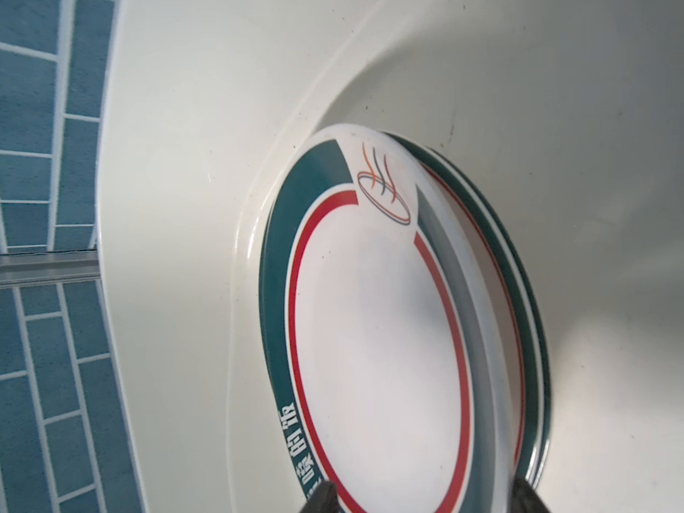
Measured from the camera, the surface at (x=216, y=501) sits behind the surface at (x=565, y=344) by 13.4 cm.
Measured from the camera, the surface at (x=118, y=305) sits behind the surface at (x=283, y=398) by 4.8 cm.
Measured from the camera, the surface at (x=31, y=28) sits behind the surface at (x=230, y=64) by 10.5 cm.
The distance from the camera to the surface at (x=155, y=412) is 24.9 cm.
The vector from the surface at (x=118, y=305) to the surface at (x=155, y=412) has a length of 6.5 cm.
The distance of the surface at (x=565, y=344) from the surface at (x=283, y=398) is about 15.0 cm.
